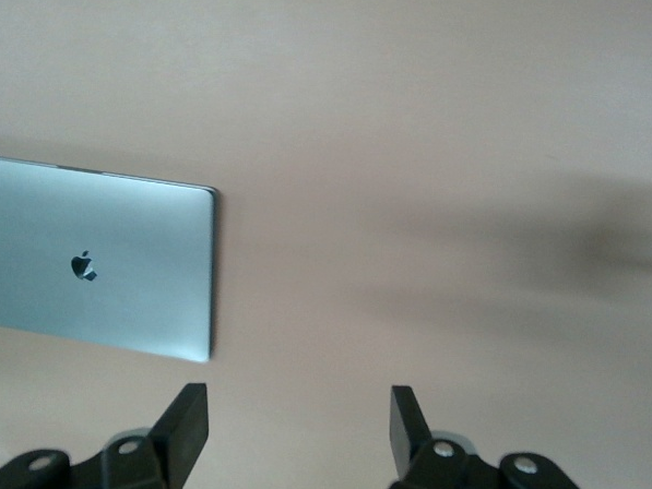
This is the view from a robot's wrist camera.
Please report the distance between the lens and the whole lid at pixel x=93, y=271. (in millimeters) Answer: 482 mm.
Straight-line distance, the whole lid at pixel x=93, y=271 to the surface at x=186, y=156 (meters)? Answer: 0.177 m.
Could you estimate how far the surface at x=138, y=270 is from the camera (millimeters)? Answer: 475 mm.
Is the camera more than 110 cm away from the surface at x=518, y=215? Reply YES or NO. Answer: NO.
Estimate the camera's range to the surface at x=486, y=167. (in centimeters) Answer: 41.1 cm.
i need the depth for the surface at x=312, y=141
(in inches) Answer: 16.6 in.
